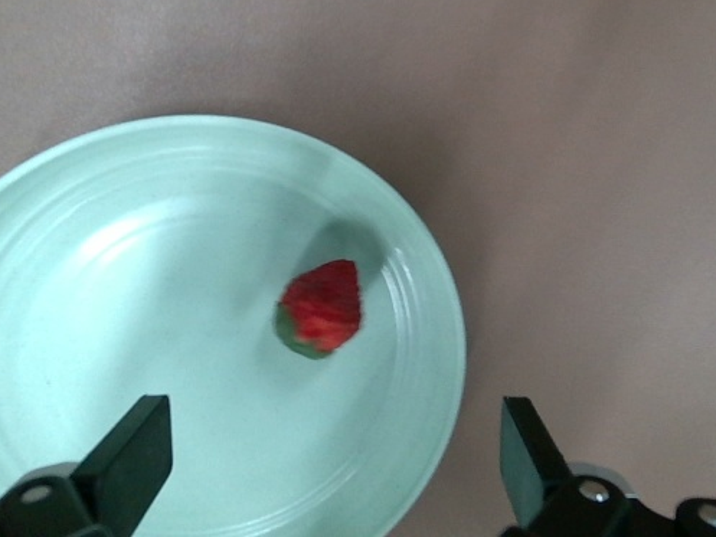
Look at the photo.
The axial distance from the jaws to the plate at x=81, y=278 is 4.1 cm.
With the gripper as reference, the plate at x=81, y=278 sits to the left.
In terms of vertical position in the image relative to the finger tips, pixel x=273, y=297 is further up.
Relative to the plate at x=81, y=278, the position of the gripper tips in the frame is lower.
